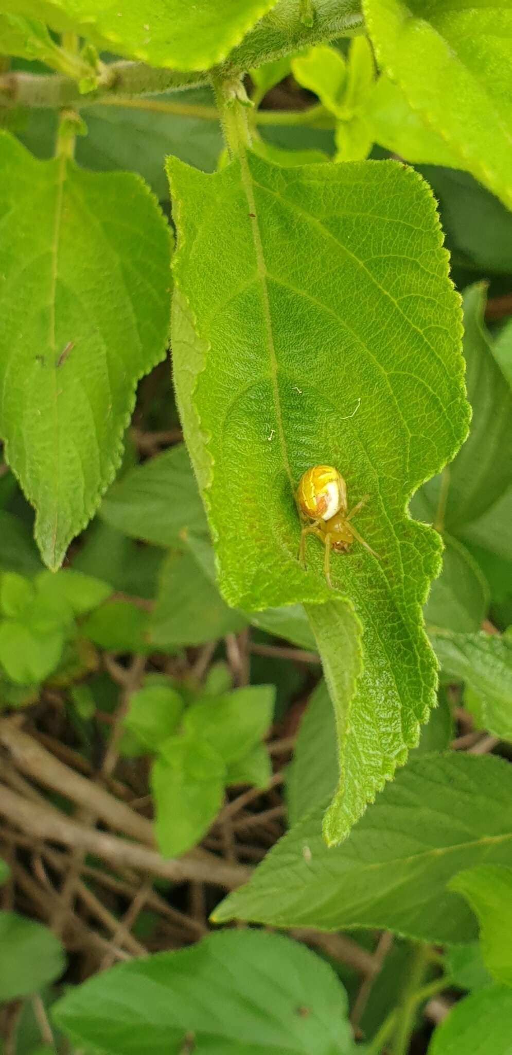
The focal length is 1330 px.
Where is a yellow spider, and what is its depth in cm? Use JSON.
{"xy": [328, 513], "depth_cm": 10.3}
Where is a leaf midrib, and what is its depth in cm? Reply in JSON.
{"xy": [52, 342], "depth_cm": 12.9}
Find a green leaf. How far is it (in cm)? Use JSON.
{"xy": [321, 407], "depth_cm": 11.1}
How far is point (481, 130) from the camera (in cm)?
9.6
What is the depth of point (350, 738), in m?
0.100
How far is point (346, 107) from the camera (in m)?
0.139
